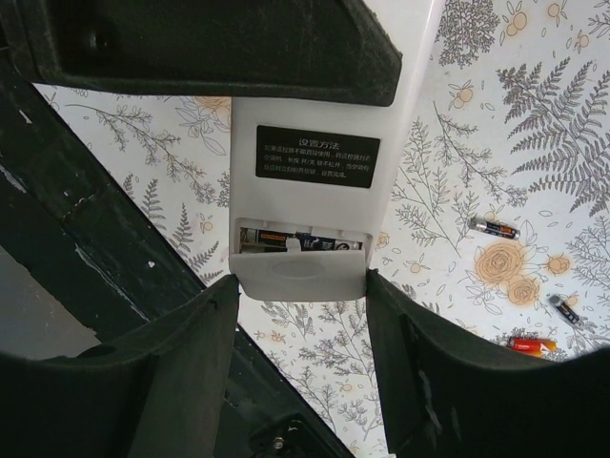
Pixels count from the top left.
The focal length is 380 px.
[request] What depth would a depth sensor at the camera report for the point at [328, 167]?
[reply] Approximately 117 mm.
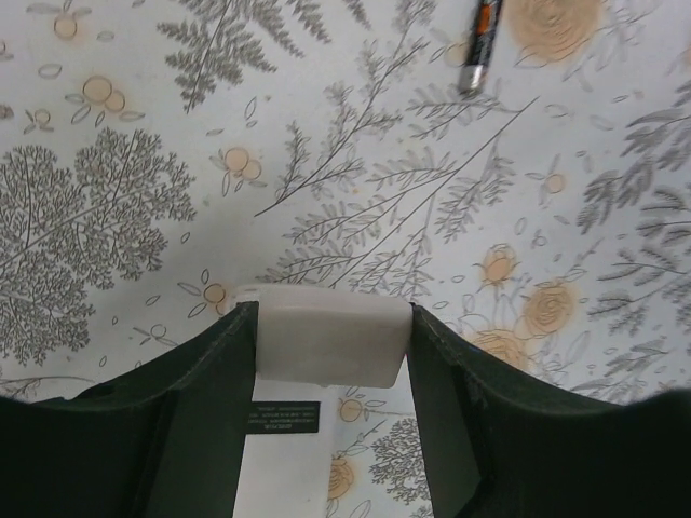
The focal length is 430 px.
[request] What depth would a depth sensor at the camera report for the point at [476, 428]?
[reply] Approximately 75 mm.
